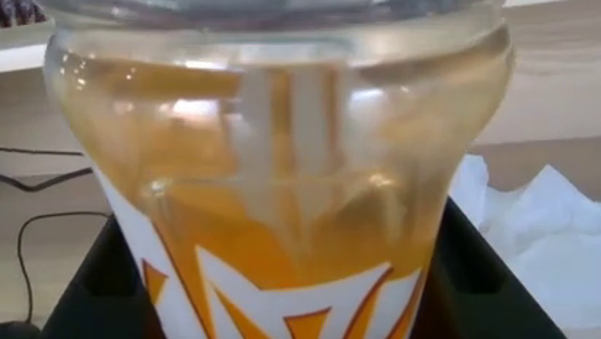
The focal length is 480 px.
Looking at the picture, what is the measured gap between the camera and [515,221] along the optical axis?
221 millimetres

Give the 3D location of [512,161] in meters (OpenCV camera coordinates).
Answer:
(0.190, -0.007, 0.456)

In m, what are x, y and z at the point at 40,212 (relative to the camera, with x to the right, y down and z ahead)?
(-0.262, 0.044, 0.452)

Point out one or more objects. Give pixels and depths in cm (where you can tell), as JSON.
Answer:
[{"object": "bag", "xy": [574, 257], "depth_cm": 21.5}, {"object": "bottle", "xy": [280, 199]}]

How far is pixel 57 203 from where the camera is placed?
18.14 inches

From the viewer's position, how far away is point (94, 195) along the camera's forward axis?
0.469m

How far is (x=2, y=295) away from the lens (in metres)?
0.354

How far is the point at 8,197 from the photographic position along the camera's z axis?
0.477m

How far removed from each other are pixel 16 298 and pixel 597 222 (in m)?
0.381

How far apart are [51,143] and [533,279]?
48.0 cm

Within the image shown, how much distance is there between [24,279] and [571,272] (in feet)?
1.243

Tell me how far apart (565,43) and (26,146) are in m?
0.543

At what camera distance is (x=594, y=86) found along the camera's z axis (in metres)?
0.454

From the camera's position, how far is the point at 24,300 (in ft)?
1.143

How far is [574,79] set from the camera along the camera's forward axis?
45.0cm
